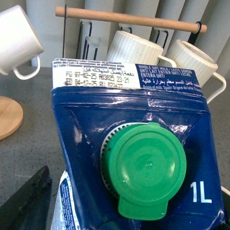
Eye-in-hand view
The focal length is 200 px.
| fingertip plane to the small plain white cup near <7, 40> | 19 cm |
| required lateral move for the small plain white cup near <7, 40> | left |
